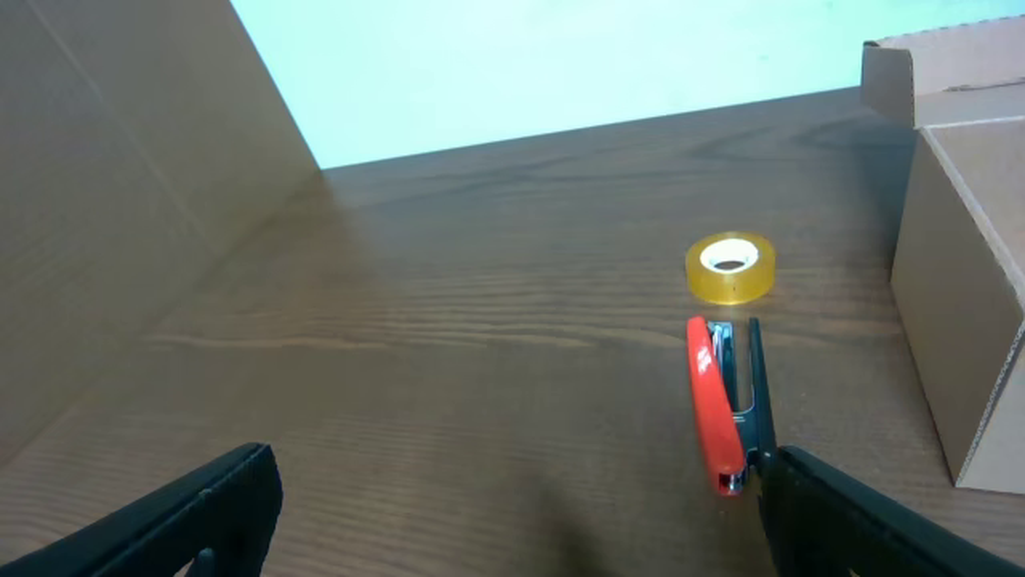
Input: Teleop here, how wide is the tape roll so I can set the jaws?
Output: Maybe 2.1 inches.
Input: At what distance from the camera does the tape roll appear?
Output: About 13.5 inches.
